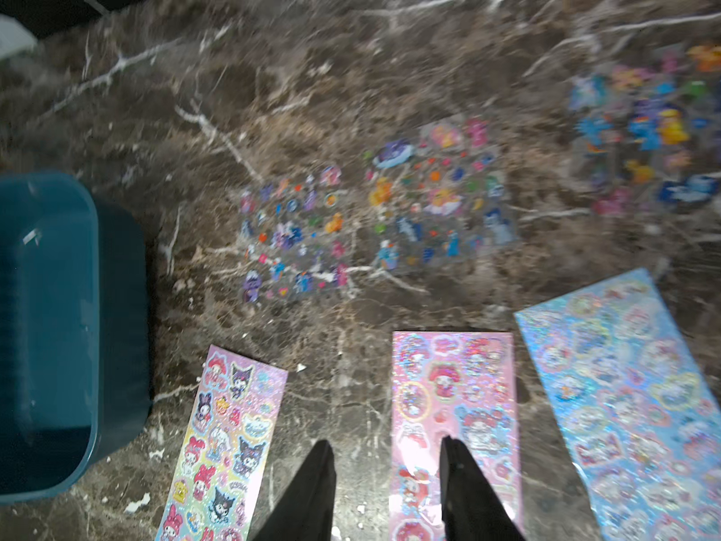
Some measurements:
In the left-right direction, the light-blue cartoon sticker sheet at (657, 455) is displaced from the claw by 17.0 cm to the right.
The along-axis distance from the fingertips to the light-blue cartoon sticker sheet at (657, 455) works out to 6.2 cm.
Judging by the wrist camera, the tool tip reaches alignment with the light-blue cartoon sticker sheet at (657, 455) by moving down.
